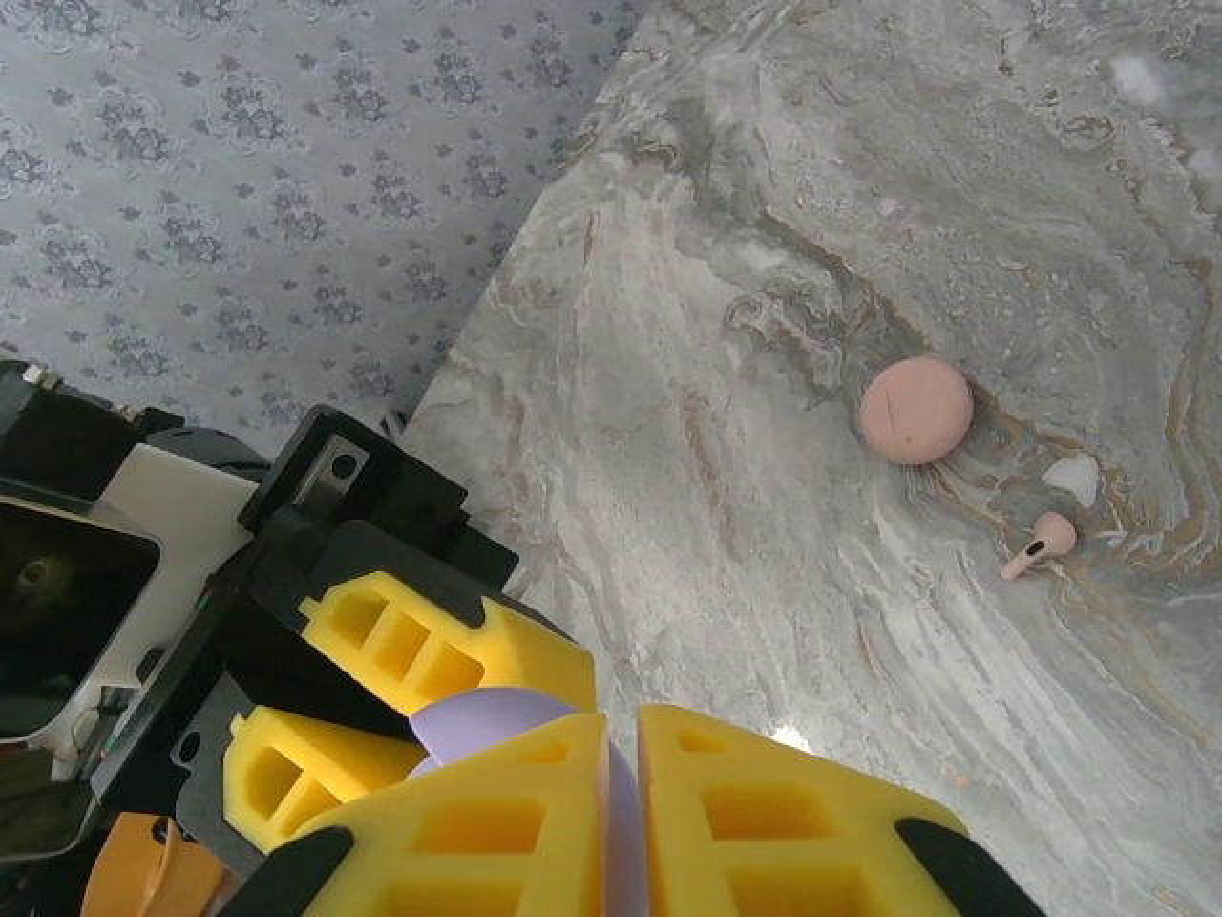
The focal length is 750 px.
the way the round pink case located at x=915, y=409 has to move sideways to be horizontally centred in the shot: left.
Horizontal centring requires the loose pink earbud to move toward the left.
